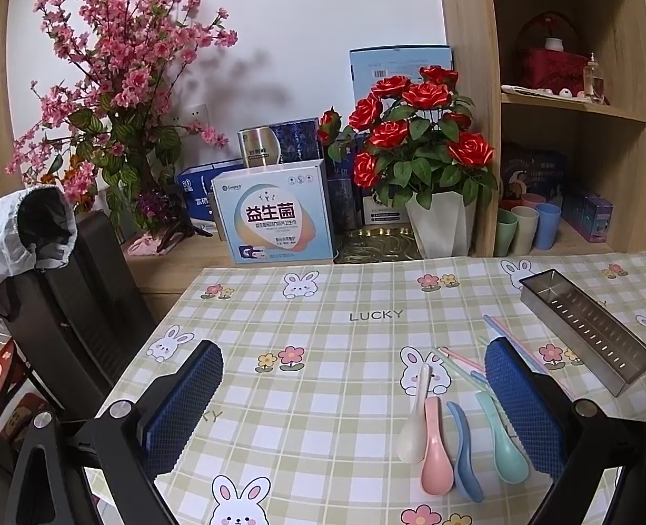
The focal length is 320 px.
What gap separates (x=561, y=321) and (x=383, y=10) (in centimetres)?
87.6

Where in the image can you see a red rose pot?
(418,145)

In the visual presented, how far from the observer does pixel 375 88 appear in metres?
0.544

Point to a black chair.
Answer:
[69, 287]

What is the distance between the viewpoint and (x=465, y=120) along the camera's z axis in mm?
595

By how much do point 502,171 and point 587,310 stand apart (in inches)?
17.59

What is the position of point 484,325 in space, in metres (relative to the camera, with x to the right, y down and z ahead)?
(0.266, 0.107, 0.486)

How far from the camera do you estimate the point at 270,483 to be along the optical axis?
12.37 inches

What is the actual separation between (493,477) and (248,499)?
0.279 meters

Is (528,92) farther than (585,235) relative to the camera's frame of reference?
No

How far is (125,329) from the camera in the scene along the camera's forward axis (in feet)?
2.427

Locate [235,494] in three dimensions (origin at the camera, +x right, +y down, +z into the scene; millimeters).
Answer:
(-110, 274, 302)

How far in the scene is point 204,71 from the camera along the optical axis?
2.880ft

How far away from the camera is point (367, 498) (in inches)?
11.22

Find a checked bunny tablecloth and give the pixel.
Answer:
(311, 319)

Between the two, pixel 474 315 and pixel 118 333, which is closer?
pixel 474 315

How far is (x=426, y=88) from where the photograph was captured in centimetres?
45.5

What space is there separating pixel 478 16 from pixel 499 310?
56.2 cm

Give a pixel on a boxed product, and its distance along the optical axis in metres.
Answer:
(275,219), 0.776 metres

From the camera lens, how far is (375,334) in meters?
0.518

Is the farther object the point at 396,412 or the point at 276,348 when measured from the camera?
the point at 276,348
